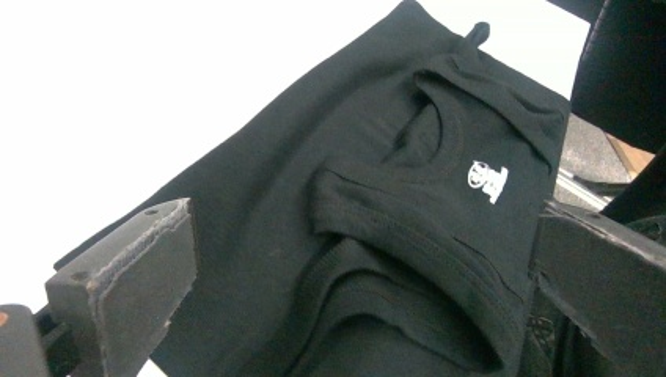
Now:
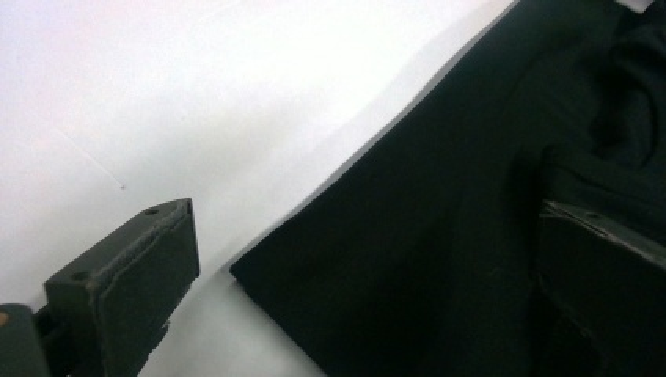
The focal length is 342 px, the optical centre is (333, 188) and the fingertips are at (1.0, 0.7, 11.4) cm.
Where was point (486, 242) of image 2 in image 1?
[273, 231]
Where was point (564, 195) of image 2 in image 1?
[327, 192]
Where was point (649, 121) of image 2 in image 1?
[435, 129]
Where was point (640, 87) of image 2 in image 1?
[432, 102]
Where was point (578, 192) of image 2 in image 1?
[338, 188]
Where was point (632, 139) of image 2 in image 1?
[414, 143]
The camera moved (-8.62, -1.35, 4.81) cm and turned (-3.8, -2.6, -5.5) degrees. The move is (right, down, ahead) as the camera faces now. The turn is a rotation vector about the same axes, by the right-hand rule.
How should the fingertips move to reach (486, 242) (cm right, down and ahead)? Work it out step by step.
In image 1: (273, 231)
Lens distortion: small
Without the rotation = (273, 231) rotated by (3.8, 2.6, 5.5) degrees = (286, 203)
Disparity in x = 286 - 486 = -200 px
Pixels from centre = 286 - 333 = -47 px
Depth = (focal length * move right - pixels from centre * move ahead) / disparity = (342 * (-8.62) - (-47) * 4.81) / (-200) = (-2948.04 - (-226.07)) / (-200) = -2721.97 / (-200) = 13.6 cm
Right of the camera = (x - centre x) * depth / focal length = (486 - 333) * 13.6 / 342 = 6.1 cm
Down from the camera = (y - centre y) * depth / focal length = (242 - 188) * 13.6 / 342 = 2.1 cm
Offset = (right, down, depth) - fingertips = (6.1, 2.1, 13.6) - (1.0, 0.7, 11.4) = (5.1, 1.4, 2.2) cm
Between the fingers? no
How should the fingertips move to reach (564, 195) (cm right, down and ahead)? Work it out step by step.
In image 1: (327, 192)
Lens distortion: small
Without the rotation = (327, 192) rotated by (3.8, 2.6, 5.5) degrees = (343, 169)
Disparity in x = 343 - 564 = -221 px
Pixels from centre = 343 - 333 = 10 px
Depth = (focal length * move right - pixels from centre * move ahead) / disparity = (342 * (-8.62) - 10 * 4.81) / (-221) = (-2948.04 - 48.1) / (-221) = -2996.14 / (-221) = 13.6 cm
Right of the camera = (x - centre x) * depth / focal length = (564 - 333) * 13.6 / 342 = 9.2 cm
Down from the camera = (y - centre y) * depth / focal length = (195 - 188) * 13.6 / 342 = 0.3 cm
Offset = (right, down, depth) - fingertips = (9.2, 0.3, 13.6) - (1.0, 0.7, 11.4) = (8.2, -0.4, 2.2) cm
Between the fingers? no
